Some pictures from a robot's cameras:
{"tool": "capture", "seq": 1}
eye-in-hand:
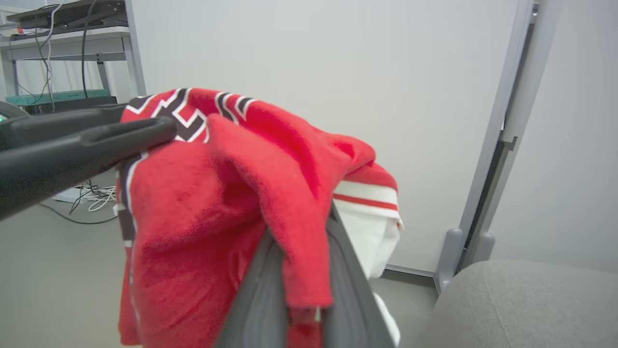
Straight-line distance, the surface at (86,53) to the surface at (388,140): 119.6 centimetres.
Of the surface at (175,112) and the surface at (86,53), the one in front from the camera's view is the surface at (175,112).
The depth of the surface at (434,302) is 69.5 centimetres.
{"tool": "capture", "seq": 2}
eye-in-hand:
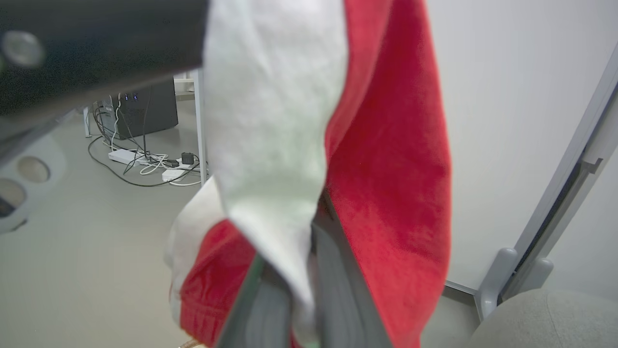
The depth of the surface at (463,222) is 60.1 centimetres.
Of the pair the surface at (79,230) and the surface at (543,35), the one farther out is the surface at (79,230).
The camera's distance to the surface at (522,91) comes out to 46.3 centimetres.
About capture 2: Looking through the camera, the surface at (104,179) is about 113.6 centimetres away.
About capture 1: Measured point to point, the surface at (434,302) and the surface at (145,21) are 117.8 centimetres apart.
